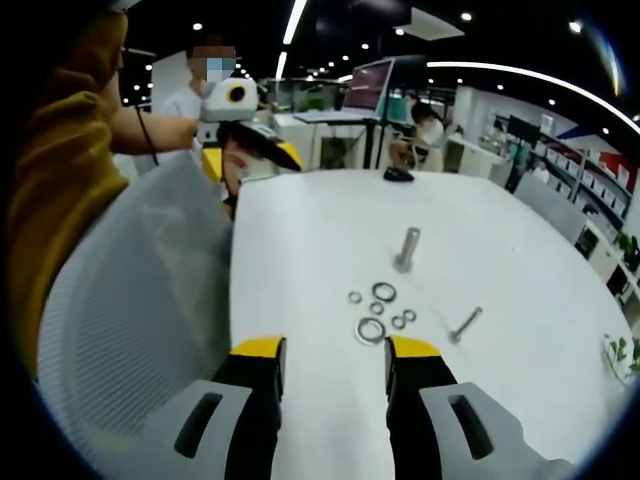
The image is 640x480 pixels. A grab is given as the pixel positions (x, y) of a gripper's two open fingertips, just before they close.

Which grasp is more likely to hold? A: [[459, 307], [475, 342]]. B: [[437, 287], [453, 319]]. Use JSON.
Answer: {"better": "A", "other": "misses"}

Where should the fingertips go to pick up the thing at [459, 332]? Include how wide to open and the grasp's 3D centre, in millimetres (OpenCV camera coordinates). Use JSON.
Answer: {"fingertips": [[452, 329], [478, 320]], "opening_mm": 44, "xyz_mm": [157, 90, 191]}

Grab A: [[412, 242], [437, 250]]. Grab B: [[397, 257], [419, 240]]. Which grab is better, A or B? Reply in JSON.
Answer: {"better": "B", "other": "finger_hits_object"}

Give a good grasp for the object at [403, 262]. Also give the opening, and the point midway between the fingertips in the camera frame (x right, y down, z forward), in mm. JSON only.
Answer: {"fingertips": [[398, 241], [419, 255]], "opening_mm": 39, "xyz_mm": [116, 4, 288]}

